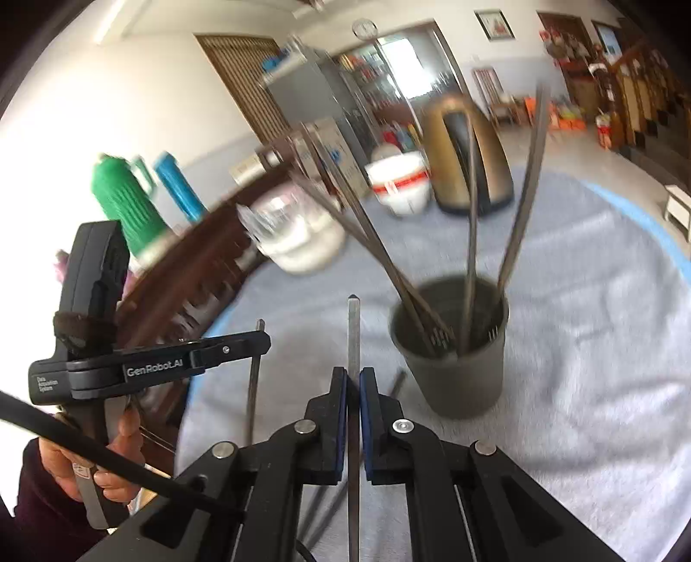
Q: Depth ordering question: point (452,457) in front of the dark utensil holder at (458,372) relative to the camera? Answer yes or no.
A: Yes.
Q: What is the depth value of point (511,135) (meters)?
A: Roughly 2.482 m.
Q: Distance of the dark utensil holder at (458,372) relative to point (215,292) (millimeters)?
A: Roughly 575 mm.
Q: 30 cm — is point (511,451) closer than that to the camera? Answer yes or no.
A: Yes.
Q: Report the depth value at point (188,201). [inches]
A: Roughly 23.8 in.
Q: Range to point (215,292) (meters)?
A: Roughly 0.572 m.
